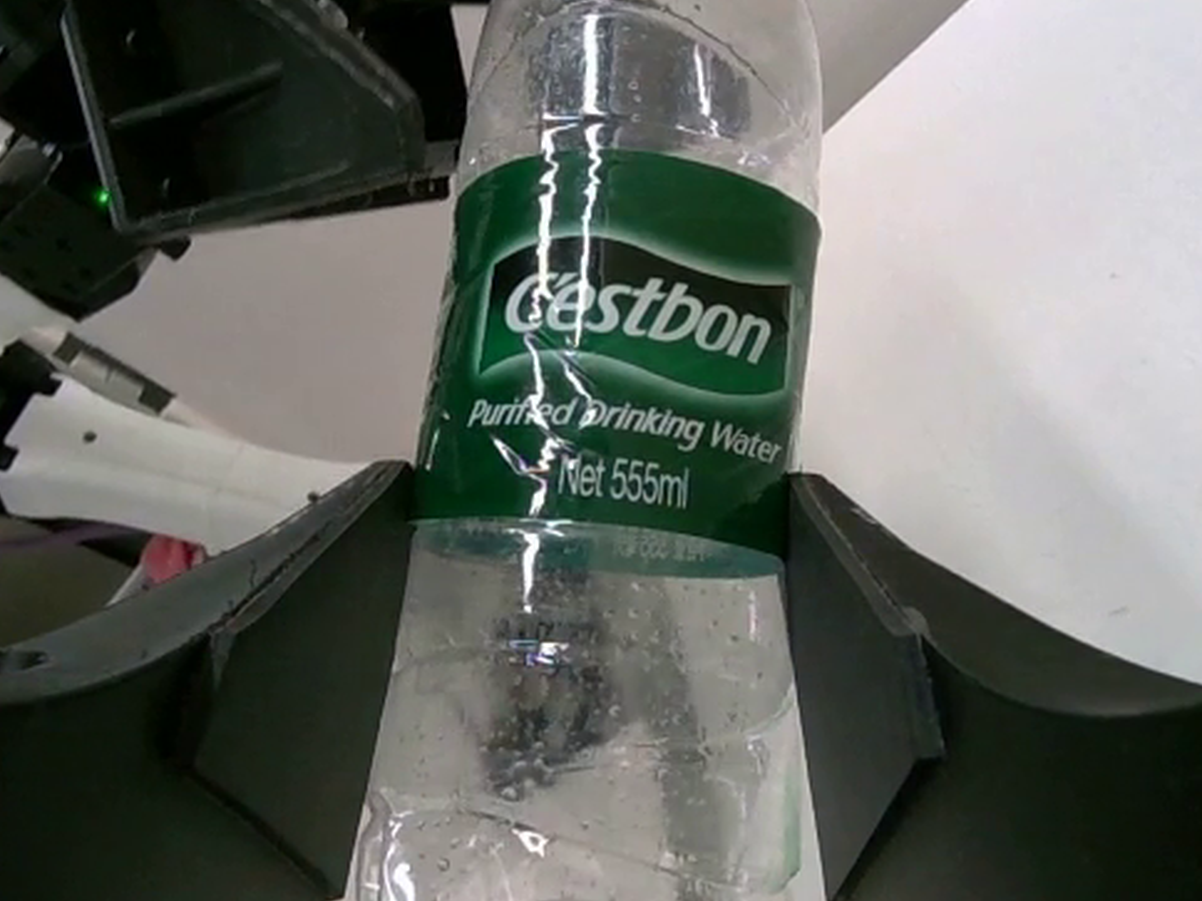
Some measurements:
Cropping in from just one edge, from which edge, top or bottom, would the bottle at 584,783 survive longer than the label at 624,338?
Top
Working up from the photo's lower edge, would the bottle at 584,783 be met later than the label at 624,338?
No
